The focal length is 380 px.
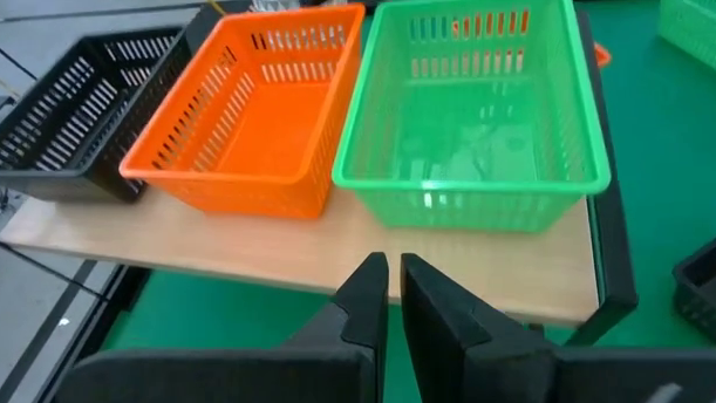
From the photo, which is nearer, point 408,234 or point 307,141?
point 408,234

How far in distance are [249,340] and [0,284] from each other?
1.893m

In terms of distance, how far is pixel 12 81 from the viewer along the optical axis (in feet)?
7.910

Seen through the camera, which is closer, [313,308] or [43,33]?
[313,308]

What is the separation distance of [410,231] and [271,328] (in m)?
0.210

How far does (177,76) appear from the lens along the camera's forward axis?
0.293m

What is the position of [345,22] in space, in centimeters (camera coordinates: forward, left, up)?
(26.8, 0.9, 12.6)

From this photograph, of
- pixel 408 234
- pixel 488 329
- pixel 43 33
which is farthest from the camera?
pixel 43 33

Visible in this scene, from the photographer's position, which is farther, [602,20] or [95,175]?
[602,20]

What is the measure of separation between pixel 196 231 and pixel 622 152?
0.407m

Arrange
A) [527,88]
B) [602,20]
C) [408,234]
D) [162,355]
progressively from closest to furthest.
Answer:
1. [162,355]
2. [408,234]
3. [527,88]
4. [602,20]

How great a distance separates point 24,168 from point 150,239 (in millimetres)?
126

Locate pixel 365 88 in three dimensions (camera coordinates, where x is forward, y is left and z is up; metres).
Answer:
(0.212, -0.004, 0.063)

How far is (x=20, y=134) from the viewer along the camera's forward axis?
0.282 metres

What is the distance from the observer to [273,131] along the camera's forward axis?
11.39 inches

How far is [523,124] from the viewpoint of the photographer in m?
0.244

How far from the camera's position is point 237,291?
0.394 m

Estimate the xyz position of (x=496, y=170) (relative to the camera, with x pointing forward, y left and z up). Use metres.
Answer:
(0.229, -0.083, 0.019)

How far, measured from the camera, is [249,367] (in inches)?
1.35

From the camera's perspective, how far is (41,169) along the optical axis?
293 millimetres

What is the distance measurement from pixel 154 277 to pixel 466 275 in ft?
1.220

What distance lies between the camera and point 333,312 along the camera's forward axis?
7.0cm

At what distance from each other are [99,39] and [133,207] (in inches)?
6.41
